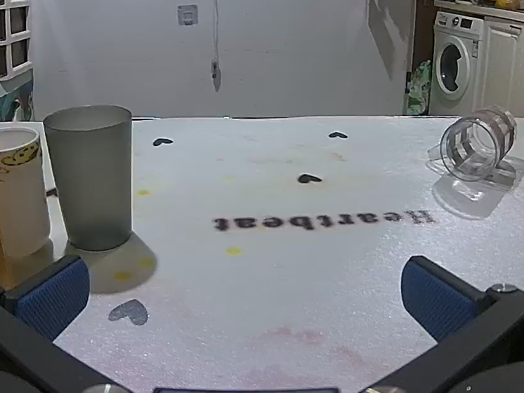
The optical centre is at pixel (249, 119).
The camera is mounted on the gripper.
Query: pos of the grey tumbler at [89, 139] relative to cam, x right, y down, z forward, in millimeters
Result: -118, -7, 346
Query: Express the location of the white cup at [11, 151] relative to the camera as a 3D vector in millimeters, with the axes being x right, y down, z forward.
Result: -174, 1, 323
